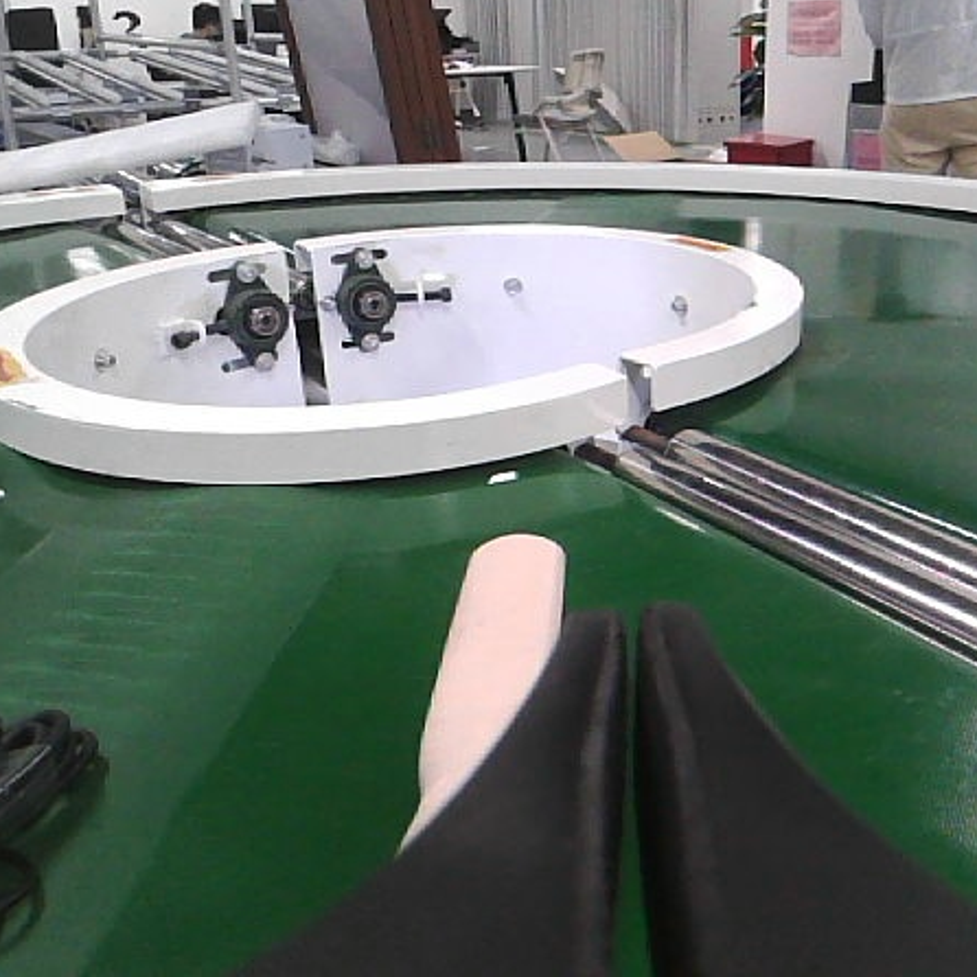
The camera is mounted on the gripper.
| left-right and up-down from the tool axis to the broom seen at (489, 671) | left 3.9 cm, then down 12.7 cm |
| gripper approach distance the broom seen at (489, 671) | 18.9 cm |
